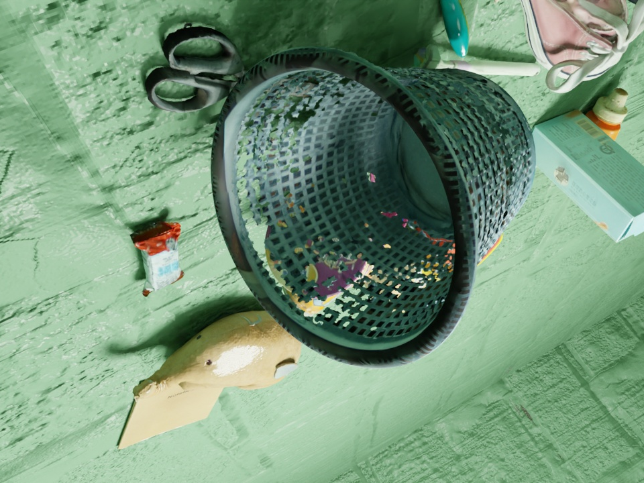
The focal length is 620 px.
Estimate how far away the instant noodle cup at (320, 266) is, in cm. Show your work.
Edges: (265, 234), (372, 270)
Real size across the line of sight ≈ 11.7 cm
Size in pixels = √((372 - 265)² + (270 - 234)²) = 113 px
Distance = focal length × real size / size in pixels = 620 × 11.7 / 113 = 64.2 cm
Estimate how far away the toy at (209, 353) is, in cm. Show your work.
Edges: (143, 380), (295, 367)
Real size across the line of sight ≈ 18.5 cm
Size in pixels = √((295 - 143)² + (380 - 367)²) = 153 px
Distance = focal length × real size / size in pixels = 620 × 18.5 / 153 = 75.0 cm
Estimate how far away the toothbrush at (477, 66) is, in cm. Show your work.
Edges: (415, 54), (540, 70)
Real size across the line of sight ≈ 12.0 cm
Size in pixels = √((540 - 415)² + (70 - 54)²) = 126 px
Distance = focal length × real size / size in pixels = 620 × 12.0 / 126 = 59.0 cm
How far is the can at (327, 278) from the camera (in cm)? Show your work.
Edges: (268, 260), (373, 269)
Real size across the line of sight ≈ 12.4 cm
Size in pixels = √((373 - 268)² + (269 - 260)²) = 105 px
Distance = focal length × real size / size in pixels = 620 × 12.4 / 105 = 73.2 cm
